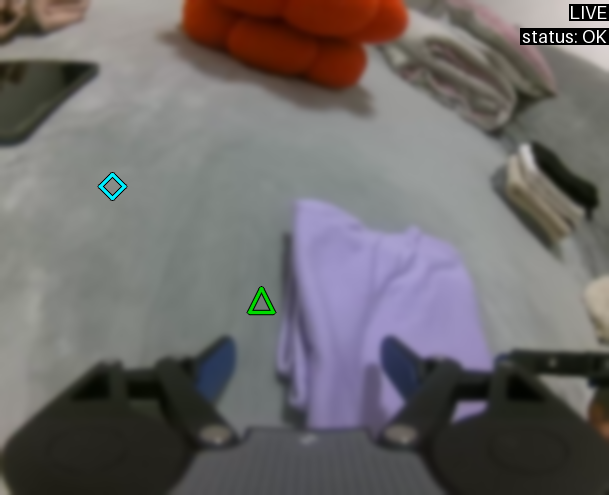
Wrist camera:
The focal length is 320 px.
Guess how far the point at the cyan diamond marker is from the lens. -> 7 inches
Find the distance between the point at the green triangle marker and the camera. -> 7 inches
